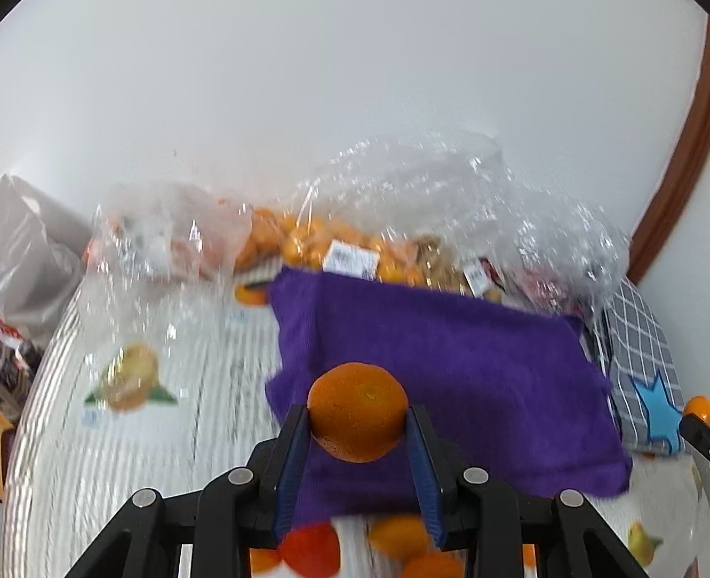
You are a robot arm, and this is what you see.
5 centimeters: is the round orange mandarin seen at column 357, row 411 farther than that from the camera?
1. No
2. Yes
2
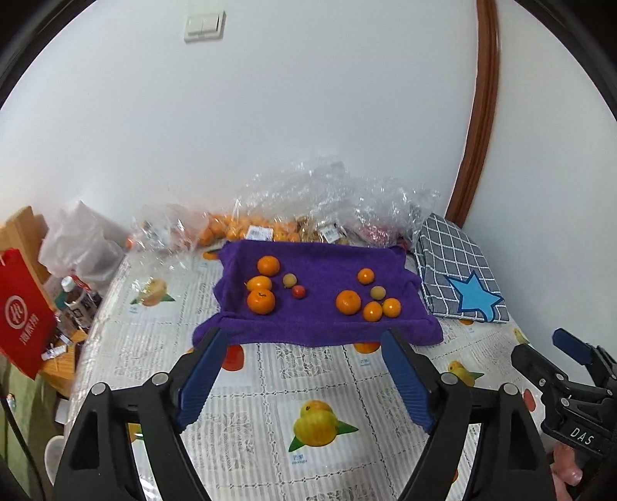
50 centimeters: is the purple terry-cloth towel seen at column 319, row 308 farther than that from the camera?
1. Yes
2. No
2
